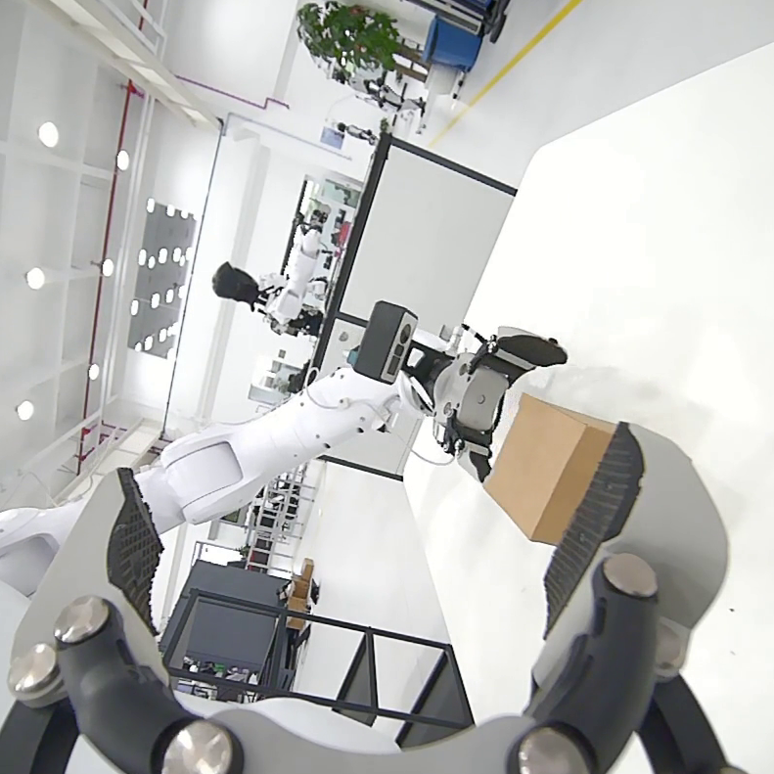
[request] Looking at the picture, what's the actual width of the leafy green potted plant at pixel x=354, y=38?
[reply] 680 millimetres.
